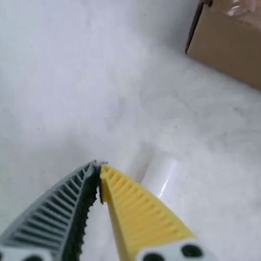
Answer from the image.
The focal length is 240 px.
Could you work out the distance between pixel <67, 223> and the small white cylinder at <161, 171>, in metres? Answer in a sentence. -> The distance separating pixel <67, 223> and the small white cylinder at <161, 171> is roughly 0.078 metres.
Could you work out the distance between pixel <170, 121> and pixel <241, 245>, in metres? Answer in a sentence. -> The distance separating pixel <170, 121> and pixel <241, 245> is roughly 0.087 metres.
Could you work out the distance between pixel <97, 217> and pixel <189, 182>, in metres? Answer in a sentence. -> The distance separating pixel <97, 217> and pixel <189, 182> is roughly 0.065 metres.
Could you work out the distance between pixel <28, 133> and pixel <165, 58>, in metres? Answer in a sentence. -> The distance separating pixel <28, 133> and pixel <165, 58> is roughly 0.115 metres.
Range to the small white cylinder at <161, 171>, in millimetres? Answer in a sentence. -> In camera coordinates, the small white cylinder at <161, 171> has a depth of 154 millimetres.
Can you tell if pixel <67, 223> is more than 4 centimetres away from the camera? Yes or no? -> yes
